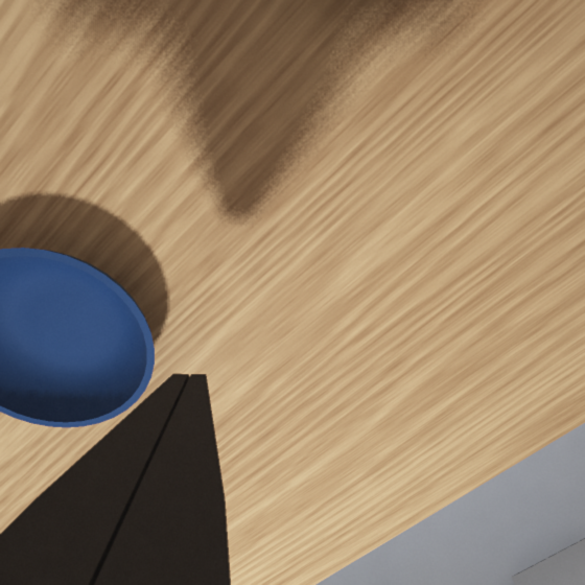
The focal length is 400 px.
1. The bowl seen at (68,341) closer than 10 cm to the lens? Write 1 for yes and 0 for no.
0
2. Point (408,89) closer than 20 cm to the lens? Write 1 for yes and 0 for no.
1
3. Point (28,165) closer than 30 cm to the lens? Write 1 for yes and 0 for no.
1
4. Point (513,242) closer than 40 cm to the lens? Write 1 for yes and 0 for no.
1
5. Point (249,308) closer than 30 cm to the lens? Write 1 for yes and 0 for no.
1
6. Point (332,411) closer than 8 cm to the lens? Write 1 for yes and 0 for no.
0
